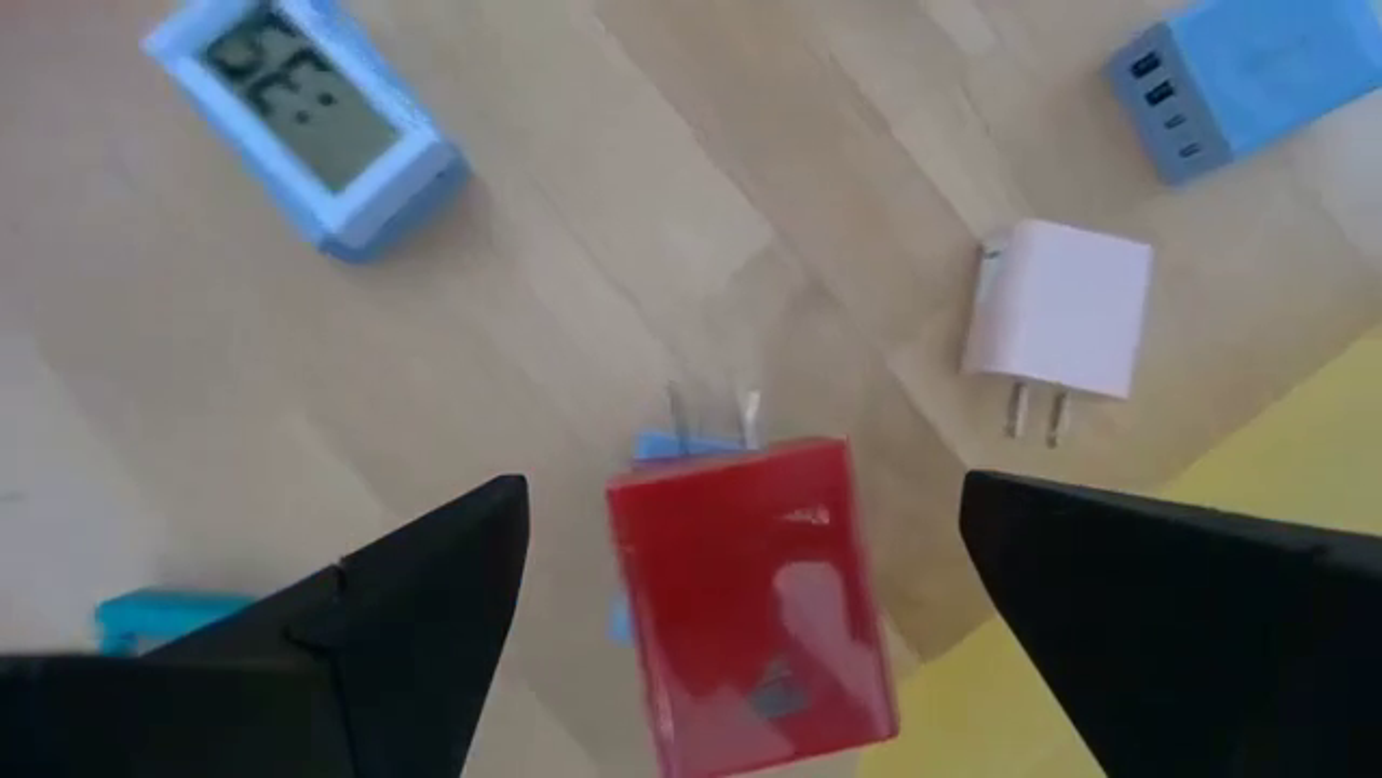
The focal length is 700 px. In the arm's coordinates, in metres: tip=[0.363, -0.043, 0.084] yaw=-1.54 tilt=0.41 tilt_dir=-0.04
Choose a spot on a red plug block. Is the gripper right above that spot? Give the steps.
Red plug block: at (754, 595)
Spot straight below the gripper: (746, 493)
Offset right in the image ≈ 0.001 m
Offset up in the image ≈ -0.019 m
Image right, in the arm's axes = (cos(yaw), sin(yaw)) = (cos(-1.54), sin(-1.54)) = (0.031, -1.000)
Image up, in the arm's axes = (-sin(yaw), cos(yaw)) = (1.000, 0.031)
Move = offset right × image right + offset up × image up = 0.001 × (0.031, -1.000) + (-0.019) × (1.000, 0.031) = (-0.019, -0.002) m
Goal = tip + move = (0.363, -0.043) + (-0.019, -0.002) = (0.344, -0.045) m
Length of the move = √((-0.019)² + (-0.002)²) = 0.019 m
Lined up (within 0.02 m)? 0.019 < 0.02, so yes
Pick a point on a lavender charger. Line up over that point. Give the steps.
Lavender charger: at (1065, 310)
Spot straight below the gripper: (746, 493)
Offset right in the image ≈ 0.092 m
Offset up in the image ≈ 0.042 m
Image right, in the arm's axes = (cos(yaw), sin(yaw)) = (cos(-1.54), sin(-1.54)) = (0.031, -1.000)
Image up, in the arm's axes = (-sin(yaw), cos(yaw)) = (1.000, 0.031)
Move = offset right × image right + offset up × image up = 0.092 × (0.031, -1.000) + 0.042 × (1.000, 0.031) = (0.045, -0.091) m
Goal = tip + move = (0.363, -0.043) + (0.045, -0.091) = (0.408, -0.134) m
Length of the move = √(0.045² + (-0.091)²) = 0.102 m
Lined up to begin with (within 0.02 m)? 0.102 ≥ 0.02, so no
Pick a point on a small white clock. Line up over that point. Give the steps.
Small white clock: at (307, 113)
Spot straight below the gripper: (746, 493)
Offset right in the image ≈ -0.100 m
Offset up in the image ≈ 0.086 m
Image right, in the arm's axes = (cos(yaw), sin(yaw)) = (cos(-1.54), sin(-1.54)) = (0.031, -1.000)
Image up, in the arm's axes = (-sin(yaw), cos(yaw)) = (1.000, 0.031)
Move = offset right × image right + offset up × image up = -0.100 × (0.031, -1.000) + 0.086 × (1.000, 0.031) = (0.083, 0.103) m
Goal = tip + move = (0.363, -0.043) + (0.083, 0.103) = (0.446, 0.060) m
Length of the move = √(0.083² + 0.103²) = 0.132 m
Lined up to begin with (within 0.02 m)? 0.132 ≥ 0.02, so no
